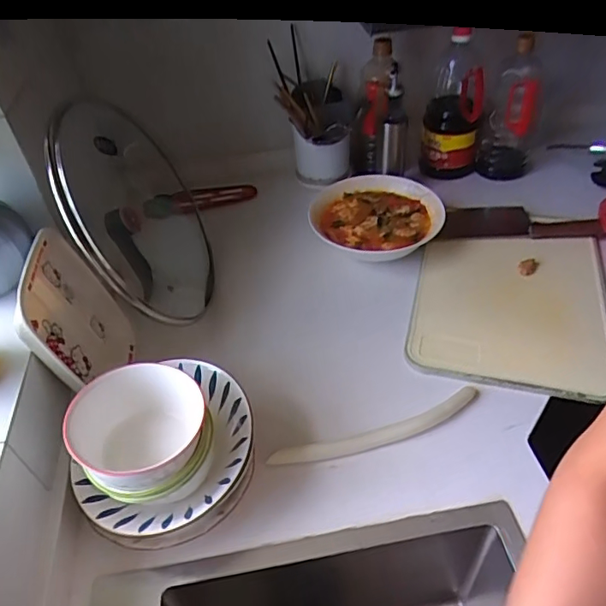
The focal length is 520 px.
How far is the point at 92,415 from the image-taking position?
1.771 ft

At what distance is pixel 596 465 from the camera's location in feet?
1.26

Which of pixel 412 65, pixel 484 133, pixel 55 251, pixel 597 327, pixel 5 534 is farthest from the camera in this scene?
pixel 484 133

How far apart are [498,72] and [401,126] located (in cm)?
19.8

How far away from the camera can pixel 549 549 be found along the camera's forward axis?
0.39 metres

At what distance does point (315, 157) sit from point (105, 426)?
620mm

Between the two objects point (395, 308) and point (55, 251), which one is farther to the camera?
point (395, 308)

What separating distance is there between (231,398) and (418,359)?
270 mm

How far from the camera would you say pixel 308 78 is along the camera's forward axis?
0.92 m

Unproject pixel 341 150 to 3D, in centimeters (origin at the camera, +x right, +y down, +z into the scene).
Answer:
(7.1, -28.0, 95.3)

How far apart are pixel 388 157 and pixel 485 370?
0.41m

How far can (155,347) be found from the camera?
78.1 cm

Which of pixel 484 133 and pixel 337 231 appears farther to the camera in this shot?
pixel 484 133

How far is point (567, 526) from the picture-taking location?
0.39 meters

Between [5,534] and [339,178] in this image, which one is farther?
[339,178]

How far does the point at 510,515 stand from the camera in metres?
0.56

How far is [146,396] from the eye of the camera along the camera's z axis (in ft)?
1.86

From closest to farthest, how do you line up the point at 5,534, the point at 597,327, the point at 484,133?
1. the point at 5,534
2. the point at 597,327
3. the point at 484,133

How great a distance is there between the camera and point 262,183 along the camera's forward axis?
3.417 ft

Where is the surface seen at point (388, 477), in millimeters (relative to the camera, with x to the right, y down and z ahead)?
(99, 203, 605)

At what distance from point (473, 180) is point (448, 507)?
0.65m

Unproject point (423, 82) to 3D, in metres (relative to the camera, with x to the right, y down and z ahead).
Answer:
(0.205, -0.376, 0.885)

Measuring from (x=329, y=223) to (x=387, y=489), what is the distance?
446mm
